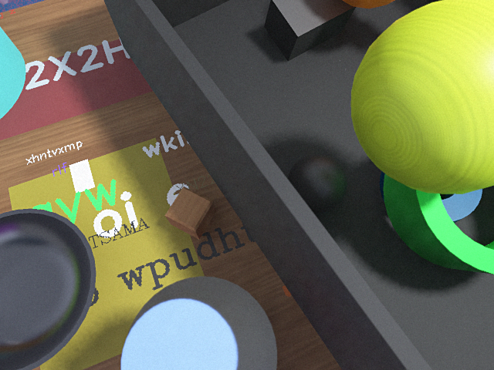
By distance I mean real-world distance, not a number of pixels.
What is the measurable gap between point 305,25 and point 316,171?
0.12 m

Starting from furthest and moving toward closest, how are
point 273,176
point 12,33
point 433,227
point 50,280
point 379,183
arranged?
point 12,33, point 379,183, point 50,280, point 433,227, point 273,176

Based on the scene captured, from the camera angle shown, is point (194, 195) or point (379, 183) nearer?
point (194, 195)

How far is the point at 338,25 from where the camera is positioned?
0.32m

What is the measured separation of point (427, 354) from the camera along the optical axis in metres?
0.24

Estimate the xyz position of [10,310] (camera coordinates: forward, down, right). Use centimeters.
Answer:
(24.9, 8.1, -15.2)

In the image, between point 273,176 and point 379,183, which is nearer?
point 273,176

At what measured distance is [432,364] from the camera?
236 millimetres

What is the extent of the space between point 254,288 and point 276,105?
14.3 centimetres

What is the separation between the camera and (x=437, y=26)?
0.14 meters

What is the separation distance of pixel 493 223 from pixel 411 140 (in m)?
0.17

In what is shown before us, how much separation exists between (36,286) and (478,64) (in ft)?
0.89

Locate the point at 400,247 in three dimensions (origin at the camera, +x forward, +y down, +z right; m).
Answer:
(0.264, 0.043, 0.104)

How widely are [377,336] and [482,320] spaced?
0.499ft

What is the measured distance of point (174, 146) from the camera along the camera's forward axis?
0.978 ft

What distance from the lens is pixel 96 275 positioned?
261 millimetres

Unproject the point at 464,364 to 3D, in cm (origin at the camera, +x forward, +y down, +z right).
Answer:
(23.6, 11.0, 13.3)

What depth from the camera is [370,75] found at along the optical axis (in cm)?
16.2

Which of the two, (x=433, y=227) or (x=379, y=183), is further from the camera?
(x=379, y=183)

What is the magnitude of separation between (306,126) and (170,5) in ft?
0.50

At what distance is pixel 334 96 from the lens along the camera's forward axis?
1.022ft

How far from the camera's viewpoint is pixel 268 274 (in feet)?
0.86

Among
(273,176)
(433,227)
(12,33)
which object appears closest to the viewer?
(273,176)
